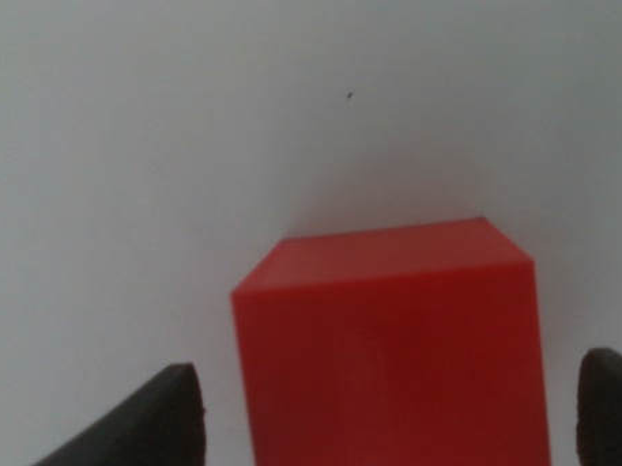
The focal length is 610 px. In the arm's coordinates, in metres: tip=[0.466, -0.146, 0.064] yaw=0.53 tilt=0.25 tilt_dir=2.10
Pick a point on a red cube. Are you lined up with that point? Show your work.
Red cube: pixel (391, 359)
Where the gripper would land: (403, 395)
Gap right in the image ≈ -0.003 m
Gap up in the image ≈ 0.011 m
Image right, in the arm's axes = (cos(yaw), sin(yaw)) = (cos(0.53), sin(0.53)) = (0.863, 0.506)
Image up, in the arm's axes = (-sin(yaw), cos(yaw)) = (-0.506, 0.863)
Move = gap right × image right + gap up × image up = -0.003 × (0.863, 0.506) + 0.011 × (-0.506, 0.863) = (-0.008, 0.008) m
Goal = tip + move = (0.466, -0.146) + (-0.008, 0.008) = (0.458, -0.138) m
Length of the move = √((-0.008)² + 0.008²) = 0.011 m
Lined up (within 0.02 m)? 0.011 < 0.02, so yes
